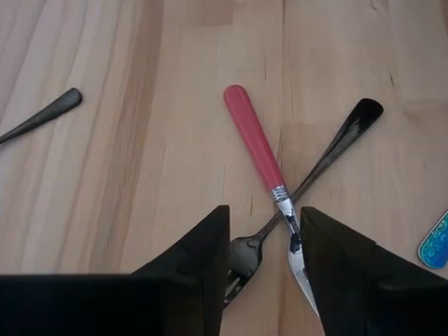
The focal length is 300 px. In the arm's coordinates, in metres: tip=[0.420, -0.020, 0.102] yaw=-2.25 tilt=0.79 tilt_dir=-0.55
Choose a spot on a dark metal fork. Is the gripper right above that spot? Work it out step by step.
Dark metal fork: at (245, 257)
Spot straight below the gripper: (281, 263)
Offset right in the picture ≈ -0.022 m
Offset up in the picture ≈ 0.002 m
Picture right, in the arm's axes = (cos(yaw), sin(yaw)) = (cos(-2.25), sin(-2.25)) = (-0.628, -0.778)
Picture up, in the arm's axes = (-sin(yaw), cos(yaw)) = (0.778, -0.628)
Move = offset right × picture right + offset up × picture up = -0.022 × (-0.628, -0.778) + 0.002 × (0.778, -0.628) = (0.015, 0.016) m
Goal = tip + move = (0.420, -0.020) + (0.015, 0.016) = (0.435, -0.004) m
Distance to move = √(0.015² + 0.016²) = 0.022 m
Lined up (within 0.02 m)? 0.022 ≥ 0.02, so no
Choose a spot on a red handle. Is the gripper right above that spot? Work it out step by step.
Red handle: at (237, 99)
Spot straight below the gripper: (281, 263)
Offset right in the picture ≈ -0.029 m
Offset up in the picture ≈ 0.127 m
Picture right, in the arm's axes = (cos(yaw), sin(yaw)) = (cos(-2.25), sin(-2.25)) = (-0.628, -0.778)
Picture up, in the arm's axes = (-sin(yaw), cos(yaw)) = (0.778, -0.628)
Move = offset right × picture right + offset up × picture up = -0.029 × (-0.628, -0.778) + 0.127 × (0.778, -0.628) = (0.117, -0.057) m
Goal = tip + move = (0.420, -0.020) + (0.117, -0.057) = (0.537, -0.077) m
Distance to move = √(0.117² + (-0.057)²) = 0.130 m
Lined up (within 0.02 m)? 0.130 ≥ 0.02, so no
